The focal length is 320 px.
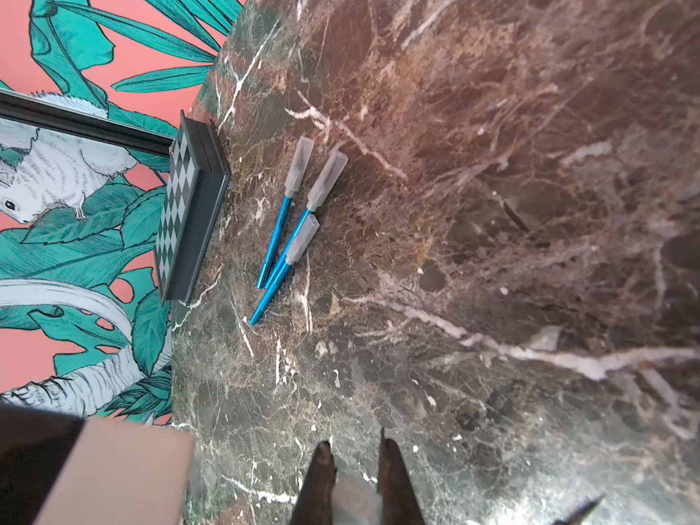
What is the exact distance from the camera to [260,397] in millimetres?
316

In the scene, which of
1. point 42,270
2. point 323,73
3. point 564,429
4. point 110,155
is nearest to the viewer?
point 564,429

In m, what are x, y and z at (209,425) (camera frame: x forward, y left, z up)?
(0.427, 0.193, -0.208)

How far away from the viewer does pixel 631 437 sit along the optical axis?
106mm

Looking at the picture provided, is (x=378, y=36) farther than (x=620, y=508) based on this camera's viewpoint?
Yes

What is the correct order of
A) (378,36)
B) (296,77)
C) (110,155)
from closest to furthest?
(378,36)
(296,77)
(110,155)

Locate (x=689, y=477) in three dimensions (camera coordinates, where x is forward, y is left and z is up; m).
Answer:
(0.095, -0.105, -0.062)

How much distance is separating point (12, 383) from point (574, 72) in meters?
0.77

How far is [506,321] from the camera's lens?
140 mm

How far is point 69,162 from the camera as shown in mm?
598

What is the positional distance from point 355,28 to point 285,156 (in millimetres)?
112

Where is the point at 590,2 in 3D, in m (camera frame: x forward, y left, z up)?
(0.123, -0.091, 0.092)

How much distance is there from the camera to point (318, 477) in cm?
7.4

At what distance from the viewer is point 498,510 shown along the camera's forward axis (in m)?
0.14

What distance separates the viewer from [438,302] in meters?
0.17

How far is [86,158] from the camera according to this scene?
616mm

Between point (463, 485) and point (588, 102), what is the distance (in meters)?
0.16

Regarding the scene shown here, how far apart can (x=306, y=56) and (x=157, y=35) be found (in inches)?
12.60

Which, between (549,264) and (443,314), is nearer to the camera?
(549,264)

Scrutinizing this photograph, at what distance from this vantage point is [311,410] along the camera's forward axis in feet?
0.81

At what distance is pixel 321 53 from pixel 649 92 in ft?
0.72

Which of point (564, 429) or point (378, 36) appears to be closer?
point (564, 429)

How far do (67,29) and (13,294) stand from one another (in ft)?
1.28
